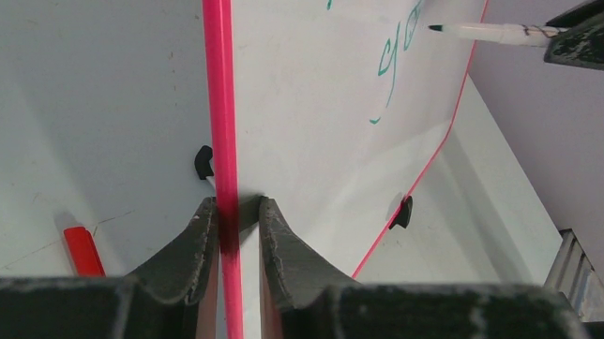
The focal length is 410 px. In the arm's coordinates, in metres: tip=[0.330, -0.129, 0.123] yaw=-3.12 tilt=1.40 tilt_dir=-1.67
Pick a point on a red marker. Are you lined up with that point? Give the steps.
Red marker: at (83, 253)
Going straight down, the gripper lands at: (126, 273)
Gap right in the image ≈ -0.028 m
Gap up in the image ≈ 0.007 m
Image right, in the arm's axes = (cos(yaw), sin(yaw)) = (cos(-3.12), sin(-3.12)) = (-1.000, -0.022)
Image up, in the arm's axes = (-sin(yaw), cos(yaw)) = (0.022, -1.000)
Move = gap right × image right + gap up × image up = -0.028 × (-1.000, -0.022) + 0.007 × (0.022, -1.000) = (0.028, -0.006) m
New position = tip + move = (0.330, -0.129) + (0.028, -0.006) = (0.358, -0.135) m
Distance to move = √(0.028² + (-0.006)²) = 0.029 m
Lined up (within 0.02 m)? 0.029 ≥ 0.02, so no
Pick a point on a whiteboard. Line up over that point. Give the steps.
Whiteboard: at (349, 77)
Going straight down, the gripper lands at: (126, 273)
Gap right in the image ≈ 0.037 m
Gap up in the image ≈ 0.060 m
Image right, in the arm's axes = (cos(yaw), sin(yaw)) = (cos(-3.12), sin(-3.12)) = (-1.000, -0.022)
Image up, in the arm's axes = (-sin(yaw), cos(yaw)) = (0.022, -1.000)
Move = gap right × image right + gap up × image up = 0.037 × (-1.000, -0.022) + 0.060 × (0.022, -1.000) = (-0.036, -0.061) m
New position = tip + move = (0.330, -0.129) + (-0.036, -0.061) = (0.294, -0.190) m
Distance to move = √((-0.036)² + (-0.061)²) = 0.071 m
Lined up already (within 0.02 m)? 0.071 ≥ 0.02, so no
